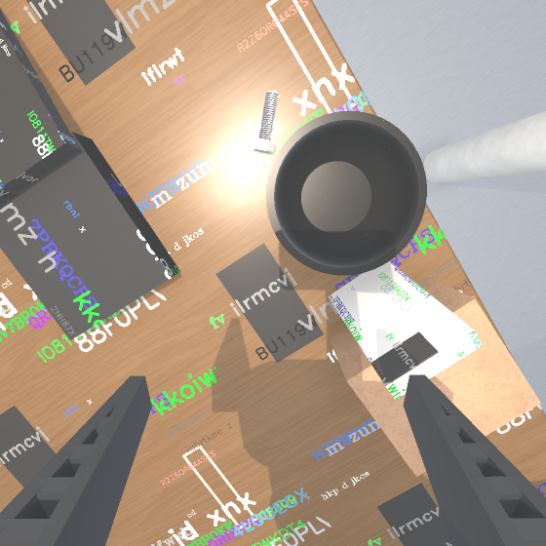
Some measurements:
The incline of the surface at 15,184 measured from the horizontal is 76°.
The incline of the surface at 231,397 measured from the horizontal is 0°.
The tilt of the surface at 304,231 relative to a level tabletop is 47°.
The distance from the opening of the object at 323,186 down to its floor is 3 cm.
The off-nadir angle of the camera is 11°.
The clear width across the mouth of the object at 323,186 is 8 cm.
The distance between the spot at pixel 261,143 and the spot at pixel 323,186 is 5 cm.
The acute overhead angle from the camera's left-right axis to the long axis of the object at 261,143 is 80°.
